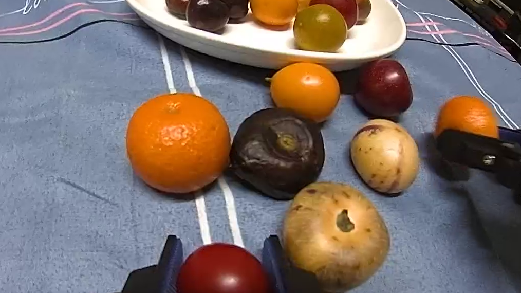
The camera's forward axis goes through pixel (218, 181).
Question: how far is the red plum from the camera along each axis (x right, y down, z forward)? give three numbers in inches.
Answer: (3.9, -1.8, 6.8)

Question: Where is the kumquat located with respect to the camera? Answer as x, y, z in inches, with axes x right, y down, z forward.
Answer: (1.8, -1.5, 6.4)

